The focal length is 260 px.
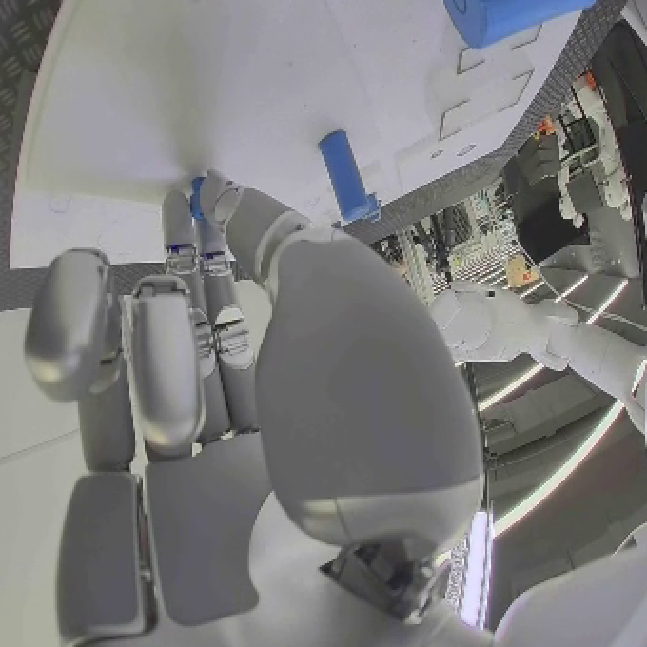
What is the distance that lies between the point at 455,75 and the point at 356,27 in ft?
0.224

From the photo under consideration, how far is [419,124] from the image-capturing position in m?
0.162

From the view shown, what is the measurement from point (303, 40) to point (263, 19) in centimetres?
1.9

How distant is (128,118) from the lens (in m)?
0.065

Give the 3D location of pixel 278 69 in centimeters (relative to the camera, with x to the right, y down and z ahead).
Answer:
(-1.5, -8.1, 8.1)

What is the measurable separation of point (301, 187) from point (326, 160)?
0.076 m

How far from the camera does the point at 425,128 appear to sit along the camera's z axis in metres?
0.170

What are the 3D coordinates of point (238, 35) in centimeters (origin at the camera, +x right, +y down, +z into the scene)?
(-2.5, -7.6, 5.9)

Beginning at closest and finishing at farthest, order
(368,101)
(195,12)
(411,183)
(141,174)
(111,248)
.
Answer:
(195,12) → (141,174) → (368,101) → (111,248) → (411,183)

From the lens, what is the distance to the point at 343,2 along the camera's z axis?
6.2 cm

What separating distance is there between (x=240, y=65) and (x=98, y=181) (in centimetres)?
8.4

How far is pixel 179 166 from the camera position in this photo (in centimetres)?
10.7

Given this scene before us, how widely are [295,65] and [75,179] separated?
0.111m

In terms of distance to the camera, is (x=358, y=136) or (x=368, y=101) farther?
(x=358, y=136)

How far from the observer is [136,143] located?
7.8cm

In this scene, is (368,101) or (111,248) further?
(111,248)

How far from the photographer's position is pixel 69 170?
0.066 metres

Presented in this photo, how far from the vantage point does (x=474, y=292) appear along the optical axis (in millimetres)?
399

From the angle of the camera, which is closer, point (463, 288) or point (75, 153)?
point (75, 153)

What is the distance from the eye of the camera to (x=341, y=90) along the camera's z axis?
4.13 inches

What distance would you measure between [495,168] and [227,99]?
553 mm

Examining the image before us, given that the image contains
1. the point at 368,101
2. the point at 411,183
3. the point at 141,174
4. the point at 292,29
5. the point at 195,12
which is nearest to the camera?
the point at 195,12

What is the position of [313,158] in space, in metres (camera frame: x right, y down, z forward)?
(-0.005, -0.089, 0.160)
